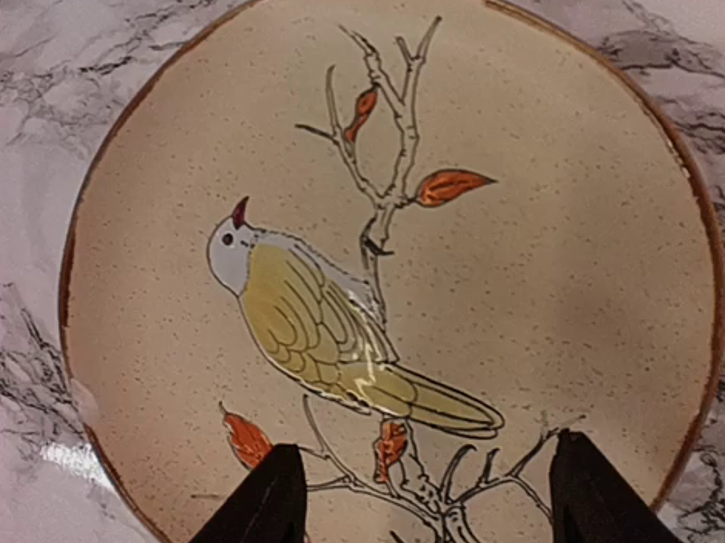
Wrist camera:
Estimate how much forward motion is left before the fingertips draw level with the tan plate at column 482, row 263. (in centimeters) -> 6.4 centimeters
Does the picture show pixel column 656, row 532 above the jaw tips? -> no
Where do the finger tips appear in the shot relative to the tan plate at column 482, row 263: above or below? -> below
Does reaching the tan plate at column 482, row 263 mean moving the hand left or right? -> right
